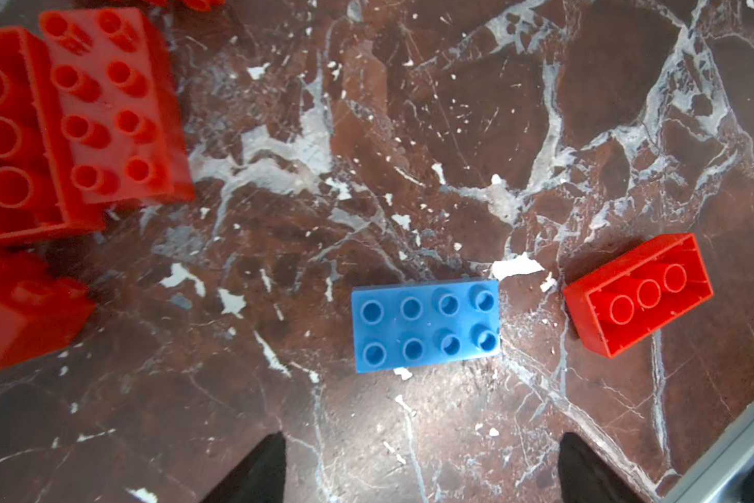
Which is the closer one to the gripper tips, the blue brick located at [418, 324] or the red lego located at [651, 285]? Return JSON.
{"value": "blue brick"}
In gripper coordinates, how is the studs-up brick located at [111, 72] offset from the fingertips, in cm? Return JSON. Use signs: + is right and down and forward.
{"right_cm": -10.9, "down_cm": -8.7, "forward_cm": 7.4}
